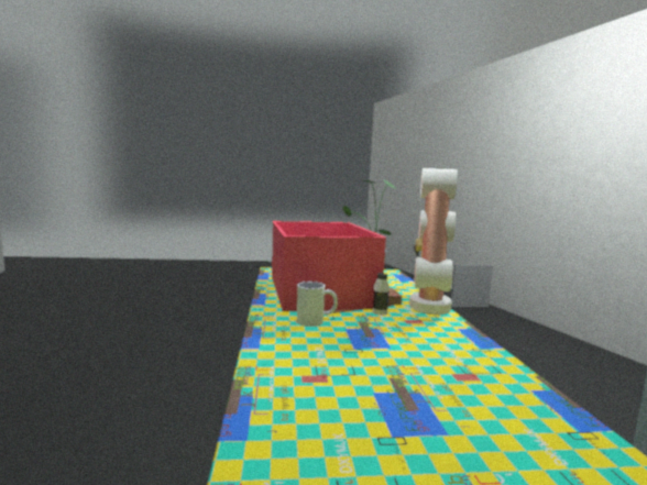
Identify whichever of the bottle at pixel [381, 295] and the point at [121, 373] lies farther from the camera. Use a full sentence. Of the bottle at pixel [381, 295] and the point at [121, 373], the more remote from the camera is the point at [121, 373].
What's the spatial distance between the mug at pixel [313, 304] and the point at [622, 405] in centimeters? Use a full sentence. Between the mug at pixel [313, 304] and the point at [622, 405], the distance is 229.3 centimetres.
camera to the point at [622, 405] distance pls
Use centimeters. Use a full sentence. The point at [622, 405] appears at a camera distance of 222.0 centimetres.
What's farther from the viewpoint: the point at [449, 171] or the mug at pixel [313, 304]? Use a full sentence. In this photo, of the point at [449, 171] and the mug at pixel [313, 304], the more distant one is the point at [449, 171].
